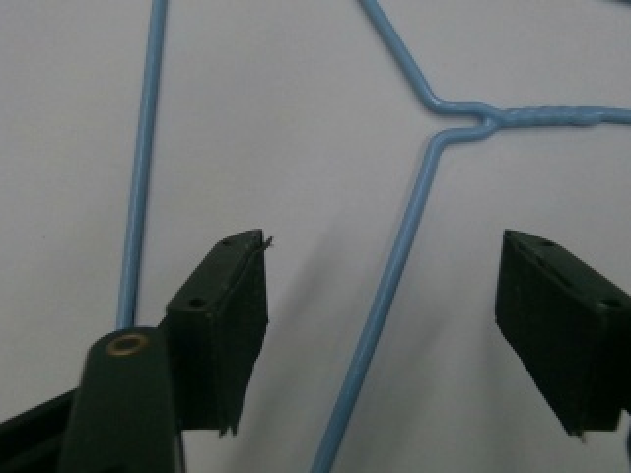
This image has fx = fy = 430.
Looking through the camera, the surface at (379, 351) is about 12 cm away.
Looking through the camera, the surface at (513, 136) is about 13 cm away.
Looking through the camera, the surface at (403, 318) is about 12 cm away.
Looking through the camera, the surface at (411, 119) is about 14 cm away.
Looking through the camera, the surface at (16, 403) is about 13 cm away.
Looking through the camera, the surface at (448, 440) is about 11 cm away.
